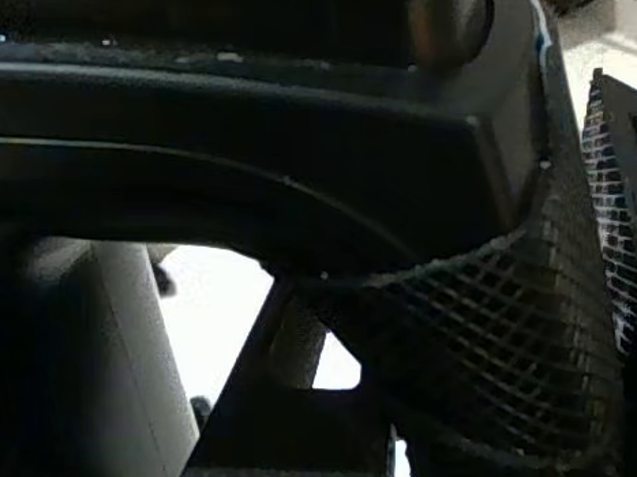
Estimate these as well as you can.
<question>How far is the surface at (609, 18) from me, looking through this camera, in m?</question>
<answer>0.591 meters</answer>
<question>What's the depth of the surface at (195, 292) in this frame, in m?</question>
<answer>0.409 meters</answer>
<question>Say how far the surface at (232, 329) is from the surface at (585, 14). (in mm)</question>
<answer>371 millimeters</answer>
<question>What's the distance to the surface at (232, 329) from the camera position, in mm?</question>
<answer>390 millimeters</answer>
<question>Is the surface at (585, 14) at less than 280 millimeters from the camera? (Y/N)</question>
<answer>N</answer>
